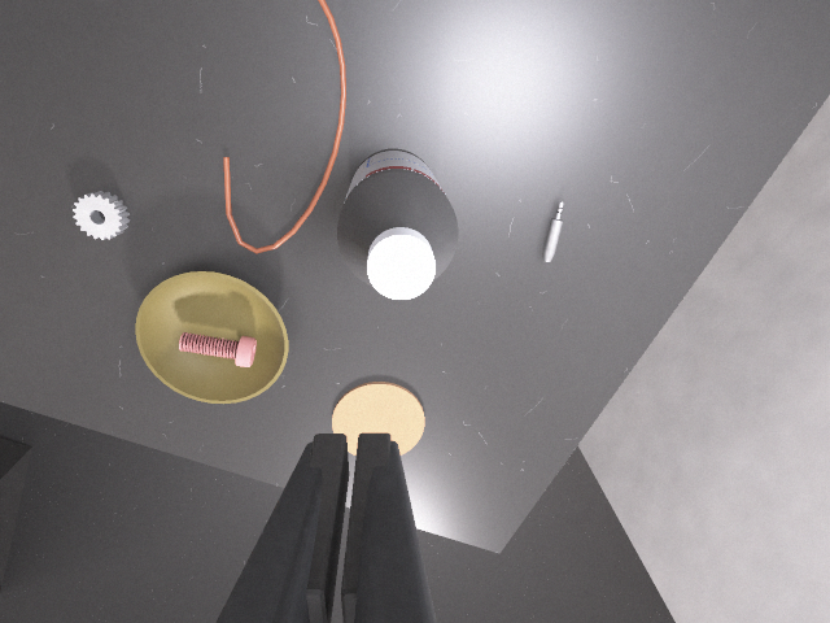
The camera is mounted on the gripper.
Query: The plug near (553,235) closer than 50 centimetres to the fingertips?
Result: Yes
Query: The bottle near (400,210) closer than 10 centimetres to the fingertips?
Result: No
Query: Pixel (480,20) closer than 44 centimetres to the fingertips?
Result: Yes
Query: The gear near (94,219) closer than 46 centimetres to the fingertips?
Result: Yes
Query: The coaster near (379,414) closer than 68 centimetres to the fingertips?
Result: Yes
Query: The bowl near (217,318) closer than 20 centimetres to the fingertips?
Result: No
